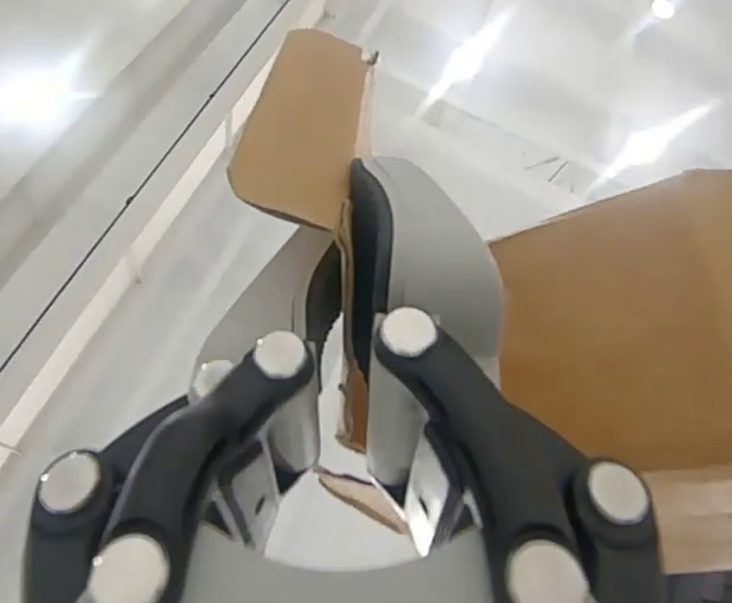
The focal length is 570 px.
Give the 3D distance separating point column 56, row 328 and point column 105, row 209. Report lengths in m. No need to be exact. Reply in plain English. My estimate is 0.9 metres.
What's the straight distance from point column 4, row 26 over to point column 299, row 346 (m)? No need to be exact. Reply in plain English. Best guess: 5.2 metres.
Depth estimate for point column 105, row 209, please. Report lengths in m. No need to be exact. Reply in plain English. The depth is 4.1 metres.
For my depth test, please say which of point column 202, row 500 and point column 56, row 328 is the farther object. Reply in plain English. That would be point column 56, row 328.
